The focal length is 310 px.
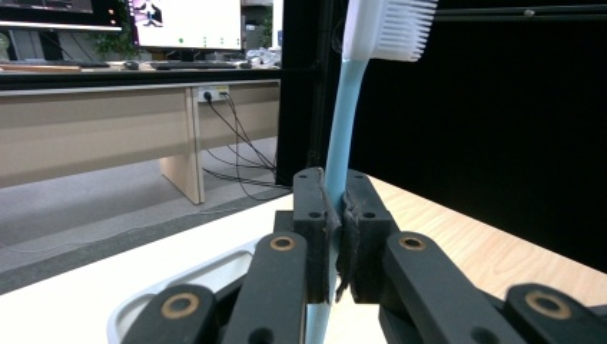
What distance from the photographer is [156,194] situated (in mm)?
1908

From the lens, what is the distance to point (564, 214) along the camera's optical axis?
0.864m

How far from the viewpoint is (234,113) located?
1.696 m

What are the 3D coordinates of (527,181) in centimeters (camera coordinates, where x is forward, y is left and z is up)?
(91.7, -66.6, -2.7)

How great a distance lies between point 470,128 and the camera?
1021mm

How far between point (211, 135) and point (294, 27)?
705 millimetres

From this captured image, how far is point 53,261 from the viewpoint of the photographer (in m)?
1.332

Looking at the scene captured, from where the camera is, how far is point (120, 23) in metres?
1.688

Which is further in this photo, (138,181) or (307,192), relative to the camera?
(138,181)

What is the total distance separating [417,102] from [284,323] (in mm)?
1217

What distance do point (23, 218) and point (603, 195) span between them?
93.47 inches

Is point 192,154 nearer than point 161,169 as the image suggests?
Yes

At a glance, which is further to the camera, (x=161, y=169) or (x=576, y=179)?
(x=161, y=169)

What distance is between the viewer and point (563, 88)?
2.687ft

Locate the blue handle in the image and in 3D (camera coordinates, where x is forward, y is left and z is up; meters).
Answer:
(341, 136), at (0.089, -0.011, 0.010)

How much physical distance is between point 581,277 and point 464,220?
6.64 inches

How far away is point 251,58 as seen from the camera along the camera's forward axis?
2017mm

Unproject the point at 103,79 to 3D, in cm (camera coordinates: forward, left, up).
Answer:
(101.7, 65.9, 30.6)
